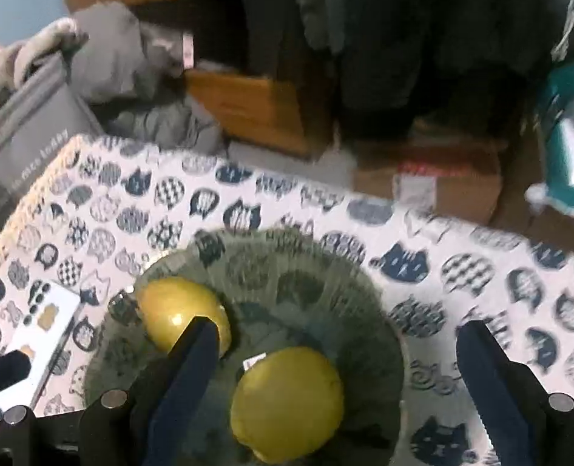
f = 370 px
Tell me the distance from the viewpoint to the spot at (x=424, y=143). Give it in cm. 70.3 cm
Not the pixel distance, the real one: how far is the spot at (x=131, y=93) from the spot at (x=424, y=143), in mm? 616 mm
